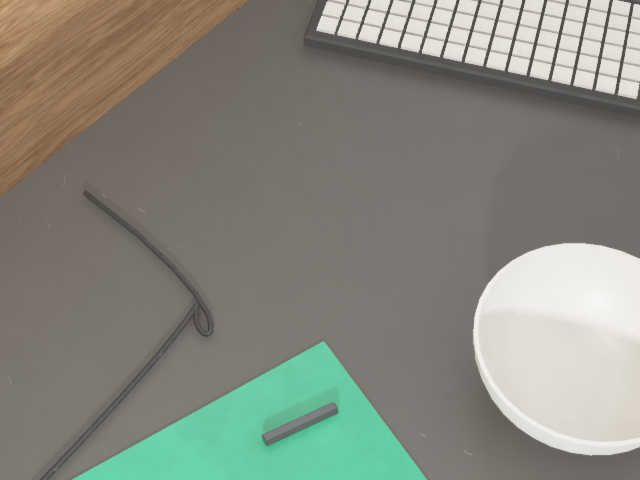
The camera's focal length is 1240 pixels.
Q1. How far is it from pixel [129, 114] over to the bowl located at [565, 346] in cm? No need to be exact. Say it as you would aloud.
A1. forty-one centimetres

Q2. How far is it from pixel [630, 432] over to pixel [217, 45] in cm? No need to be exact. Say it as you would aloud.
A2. forty-nine centimetres

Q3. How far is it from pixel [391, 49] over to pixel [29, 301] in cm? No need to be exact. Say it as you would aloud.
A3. thirty-eight centimetres

